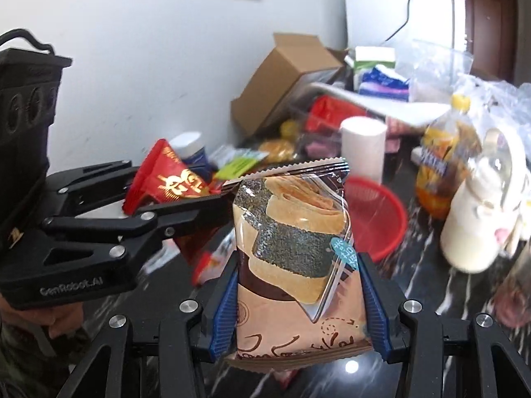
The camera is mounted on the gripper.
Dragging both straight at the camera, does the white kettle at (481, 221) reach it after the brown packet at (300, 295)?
yes
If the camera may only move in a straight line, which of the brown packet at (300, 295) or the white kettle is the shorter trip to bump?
the brown packet
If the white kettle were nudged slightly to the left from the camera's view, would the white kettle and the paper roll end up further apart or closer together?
closer together
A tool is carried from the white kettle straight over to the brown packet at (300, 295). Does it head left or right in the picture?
left
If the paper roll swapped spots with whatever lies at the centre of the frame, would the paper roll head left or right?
left
